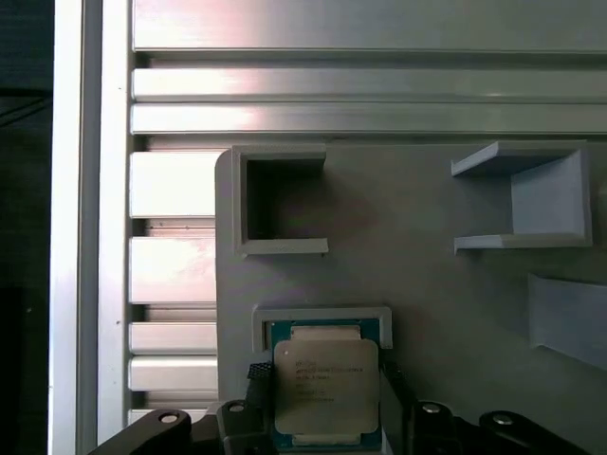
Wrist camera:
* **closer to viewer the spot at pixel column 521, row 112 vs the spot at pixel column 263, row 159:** the spot at pixel column 263, row 159
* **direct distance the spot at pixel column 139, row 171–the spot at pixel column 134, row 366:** 91 mm
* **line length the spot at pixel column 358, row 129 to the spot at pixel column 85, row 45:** 137 mm
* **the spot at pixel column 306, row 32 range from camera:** 179 mm
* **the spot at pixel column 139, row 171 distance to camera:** 177 mm
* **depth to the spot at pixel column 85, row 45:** 178 mm
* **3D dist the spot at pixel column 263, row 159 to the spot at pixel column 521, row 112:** 131 mm
